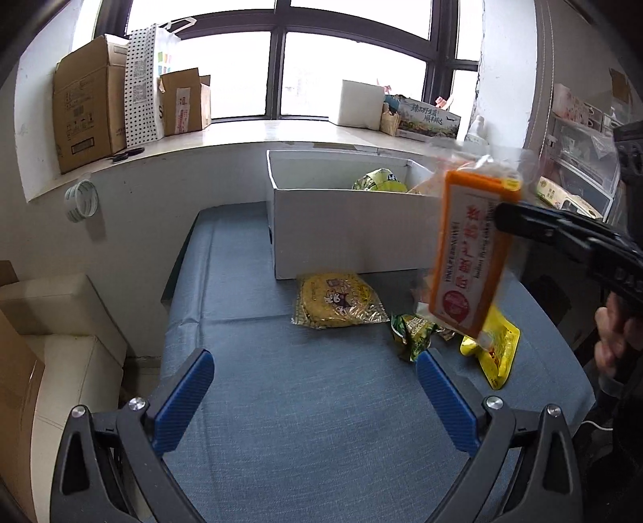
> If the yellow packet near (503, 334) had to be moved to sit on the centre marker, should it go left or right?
left
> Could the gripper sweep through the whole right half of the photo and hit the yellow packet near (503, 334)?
yes
